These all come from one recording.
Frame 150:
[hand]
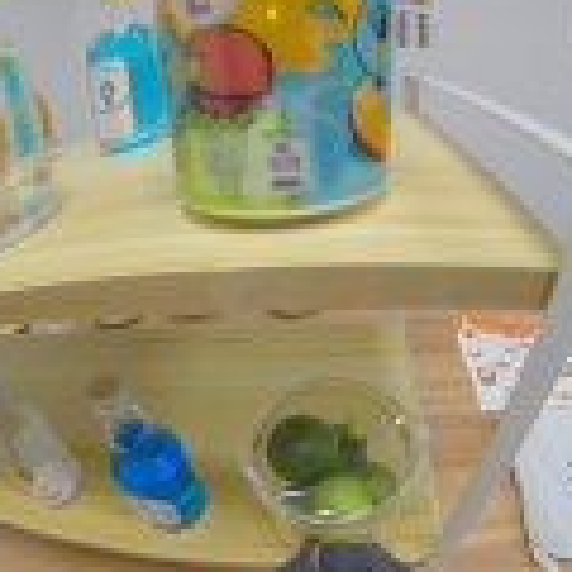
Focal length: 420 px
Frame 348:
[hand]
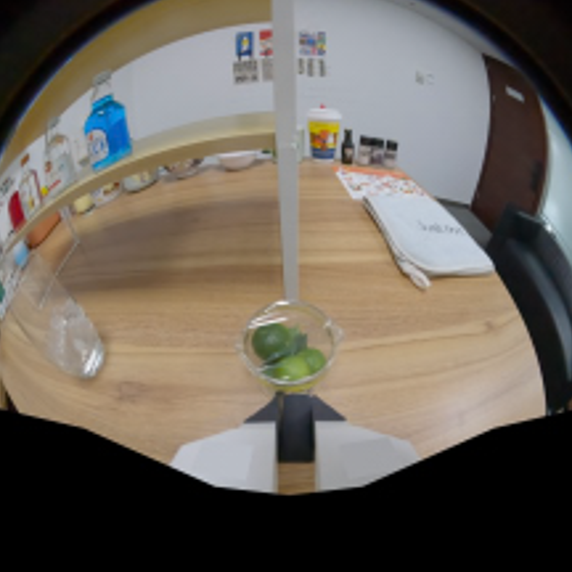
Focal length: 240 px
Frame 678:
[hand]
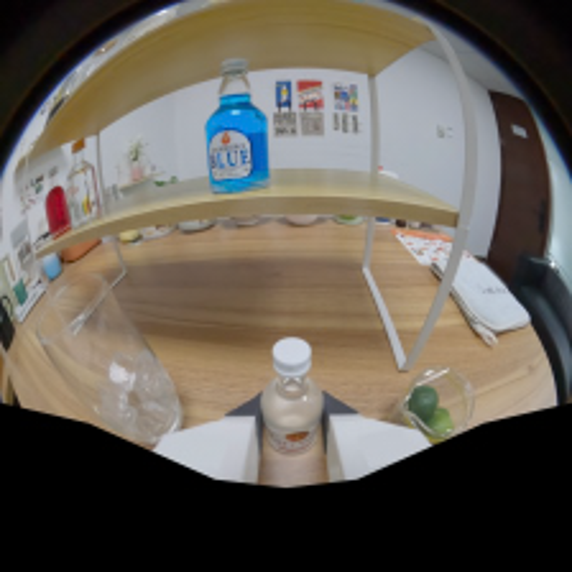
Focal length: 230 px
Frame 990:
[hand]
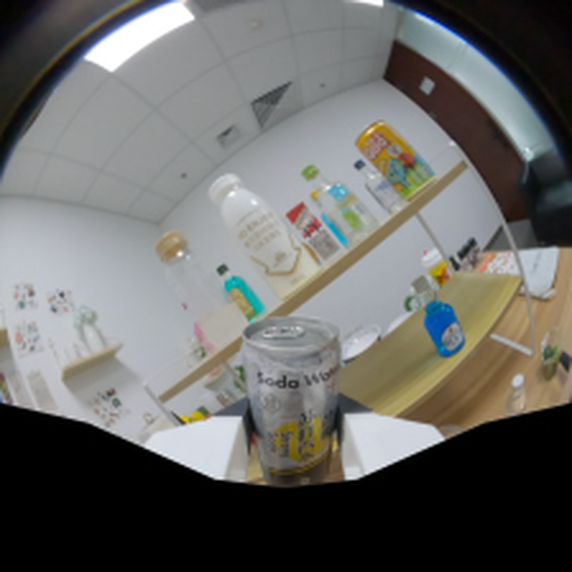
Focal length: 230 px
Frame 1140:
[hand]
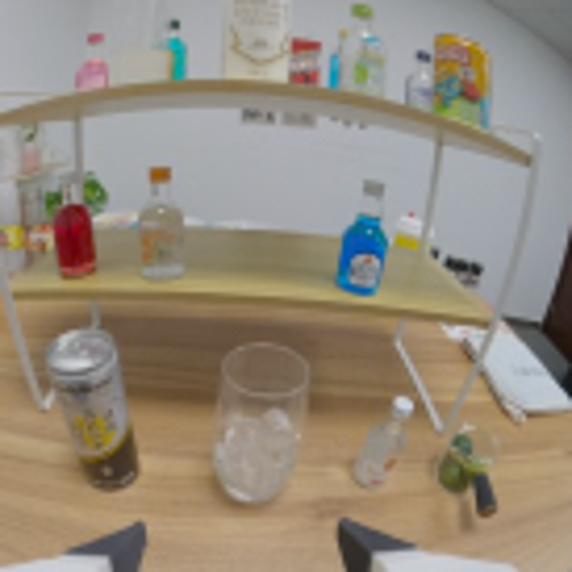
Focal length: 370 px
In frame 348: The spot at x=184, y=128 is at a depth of 0.197 m.
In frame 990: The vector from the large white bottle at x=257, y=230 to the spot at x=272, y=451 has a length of 0.180 m.
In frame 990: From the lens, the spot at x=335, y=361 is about 0.099 m away.
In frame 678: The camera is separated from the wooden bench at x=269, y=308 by 0.283 m.
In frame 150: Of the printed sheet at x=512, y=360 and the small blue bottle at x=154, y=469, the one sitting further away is the printed sheet.
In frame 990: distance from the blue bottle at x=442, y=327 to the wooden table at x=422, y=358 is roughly 0.067 m
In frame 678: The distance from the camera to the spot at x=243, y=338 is 0.240 m.
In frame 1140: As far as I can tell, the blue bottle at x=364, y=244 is 0.302 m from the camera.
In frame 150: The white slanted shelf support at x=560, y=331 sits 0.077 m from the camera.
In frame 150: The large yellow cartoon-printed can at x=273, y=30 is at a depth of 0.066 m.
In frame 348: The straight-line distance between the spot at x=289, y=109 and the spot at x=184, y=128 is 0.178 m.
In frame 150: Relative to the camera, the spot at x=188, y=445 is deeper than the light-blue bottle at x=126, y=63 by 0.080 m.
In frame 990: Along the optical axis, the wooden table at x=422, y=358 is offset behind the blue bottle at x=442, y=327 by 0.046 m.
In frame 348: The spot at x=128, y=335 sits 0.203 m from the camera.
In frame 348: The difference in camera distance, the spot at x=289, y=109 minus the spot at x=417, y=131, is -1.379 m.
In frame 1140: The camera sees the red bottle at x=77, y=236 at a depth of 0.283 m.
